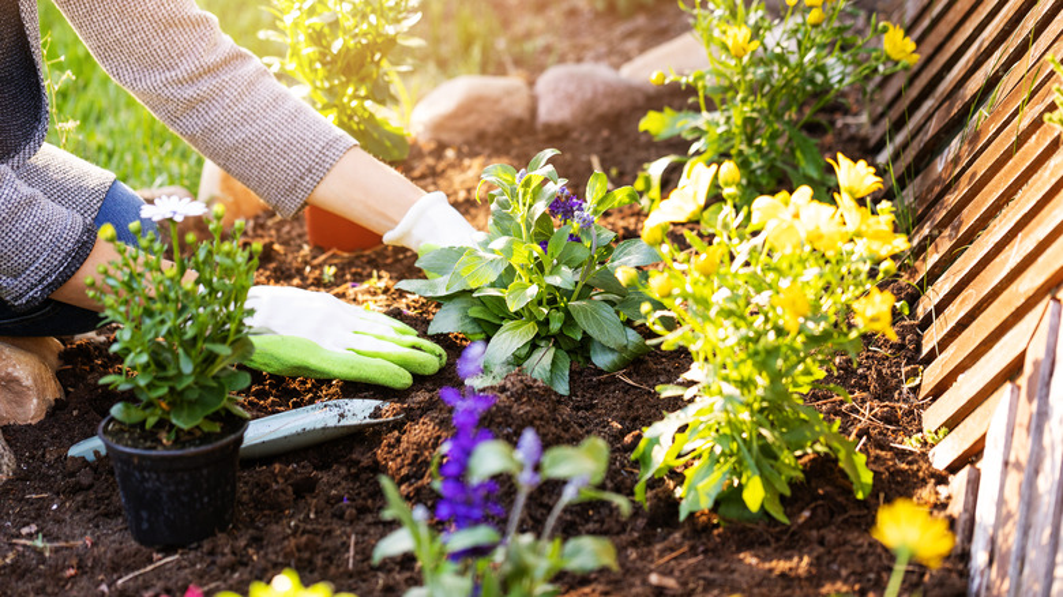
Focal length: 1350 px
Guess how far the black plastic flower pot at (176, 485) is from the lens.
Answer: Somewhere near 101.6cm.
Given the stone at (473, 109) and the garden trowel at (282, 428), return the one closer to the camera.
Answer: It's the garden trowel.
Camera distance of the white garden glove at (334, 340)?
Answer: Somewhere near 127.9cm.
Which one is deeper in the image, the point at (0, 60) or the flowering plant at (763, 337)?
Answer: The point at (0, 60) is the farther one.
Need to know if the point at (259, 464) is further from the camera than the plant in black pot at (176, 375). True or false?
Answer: True
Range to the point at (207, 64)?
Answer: Close to 128.1cm.
